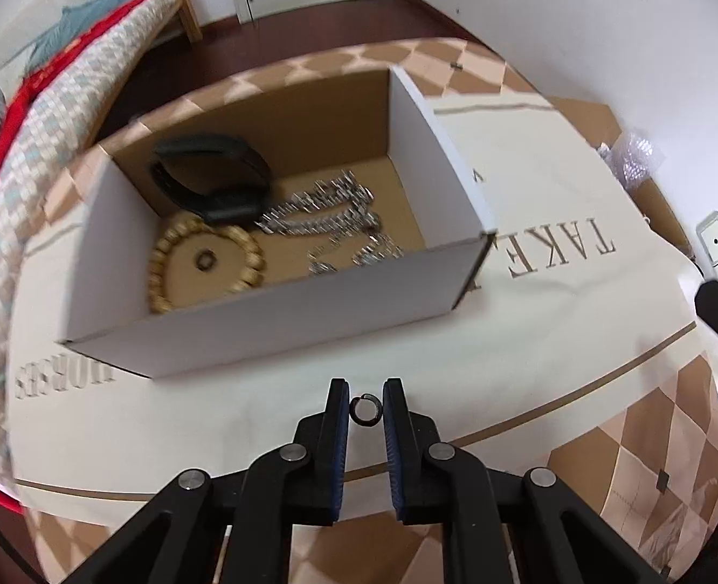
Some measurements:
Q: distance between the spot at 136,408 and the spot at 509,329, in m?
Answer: 0.217
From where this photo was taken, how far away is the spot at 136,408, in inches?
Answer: 6.1
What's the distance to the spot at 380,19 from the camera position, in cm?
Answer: 126.0
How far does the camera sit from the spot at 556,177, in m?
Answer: 0.204
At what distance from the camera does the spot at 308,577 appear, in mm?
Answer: 117
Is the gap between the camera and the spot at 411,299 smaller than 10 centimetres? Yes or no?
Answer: No.
